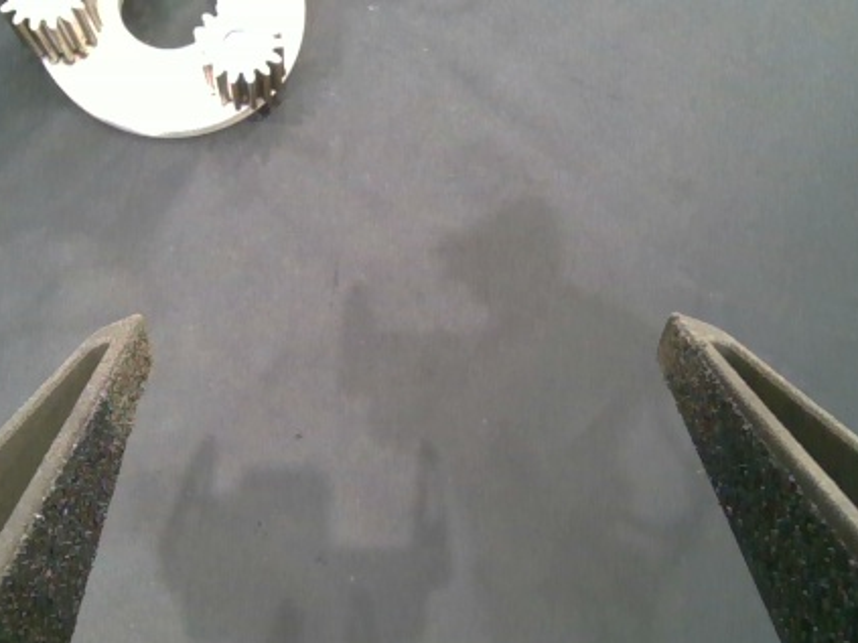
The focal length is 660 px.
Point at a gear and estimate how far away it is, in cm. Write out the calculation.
Pixel: (65, 33)
Opposite edges: (17, 32), (96, 32)
Size in pixels = 96 - 17 = 79 px
Actual size: about 3.7 cm
Depth = focal length * actual size / size in pixels = 660 * 3.7 / 79 = 30.9 cm
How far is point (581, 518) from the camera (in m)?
0.320
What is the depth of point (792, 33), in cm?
36.8
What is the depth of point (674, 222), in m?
0.346
